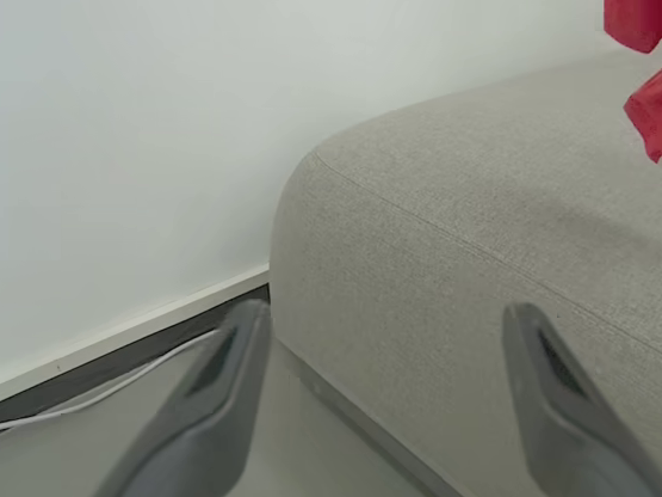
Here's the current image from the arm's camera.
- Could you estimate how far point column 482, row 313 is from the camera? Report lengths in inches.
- About 16.0in
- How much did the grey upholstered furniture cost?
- Can't tell from the photo.
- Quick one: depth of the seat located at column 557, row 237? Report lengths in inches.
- About 16.1in
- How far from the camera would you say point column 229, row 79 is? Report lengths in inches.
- About 24.7in
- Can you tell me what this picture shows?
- Between two gripper fingers, a grey fabric-covered piece of furniture stands against a white wall, with a white cable on the floor to the left and something red at the upper right edge.
